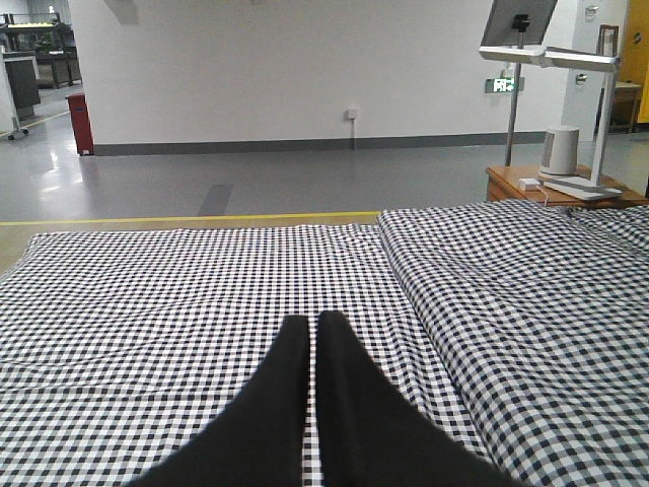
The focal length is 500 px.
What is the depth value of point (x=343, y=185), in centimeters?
351 centimeters
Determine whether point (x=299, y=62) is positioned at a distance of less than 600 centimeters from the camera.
yes
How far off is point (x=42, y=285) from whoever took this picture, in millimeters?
1198 millimeters
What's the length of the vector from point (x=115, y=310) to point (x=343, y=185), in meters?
2.57 meters
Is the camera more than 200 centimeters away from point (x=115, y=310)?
no
